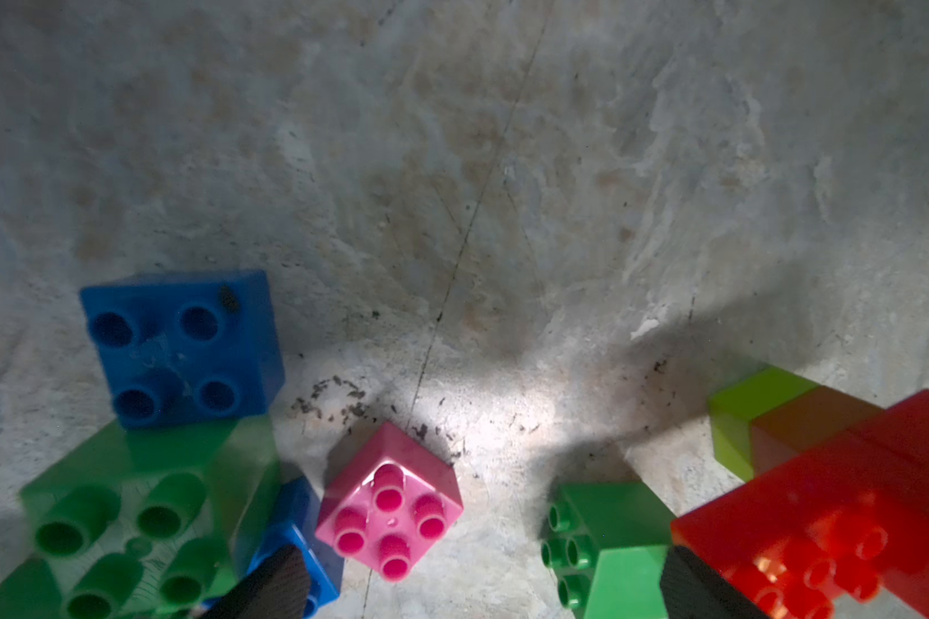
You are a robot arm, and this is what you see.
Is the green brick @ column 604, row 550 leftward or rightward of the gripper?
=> Looks like right.
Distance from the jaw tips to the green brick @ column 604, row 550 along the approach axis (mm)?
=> It's 19 mm.
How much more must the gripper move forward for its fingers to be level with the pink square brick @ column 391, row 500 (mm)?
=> 19 mm from the fingertips.
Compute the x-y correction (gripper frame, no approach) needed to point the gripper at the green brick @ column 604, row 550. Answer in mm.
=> The gripper should go 39 mm right and 24 mm down.
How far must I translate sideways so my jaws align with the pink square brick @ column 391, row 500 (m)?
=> 0.028 m left.
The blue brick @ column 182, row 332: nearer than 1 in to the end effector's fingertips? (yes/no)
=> No.
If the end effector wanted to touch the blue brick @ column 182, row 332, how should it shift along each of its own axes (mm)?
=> The TCP reaches the blue brick @ column 182, row 332 after a tool-frame translation of 67 mm left, 52 mm up and 14 mm forward.
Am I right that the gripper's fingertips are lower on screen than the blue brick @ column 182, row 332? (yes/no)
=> Yes.
